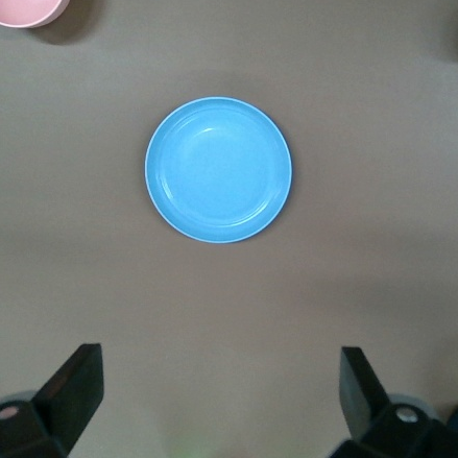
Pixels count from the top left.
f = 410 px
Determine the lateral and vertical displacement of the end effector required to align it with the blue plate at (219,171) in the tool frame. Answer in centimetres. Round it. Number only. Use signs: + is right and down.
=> [-3, -7]
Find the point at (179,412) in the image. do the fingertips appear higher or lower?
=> higher
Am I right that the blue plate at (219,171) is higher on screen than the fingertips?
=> yes
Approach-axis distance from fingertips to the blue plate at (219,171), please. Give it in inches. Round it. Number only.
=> 16
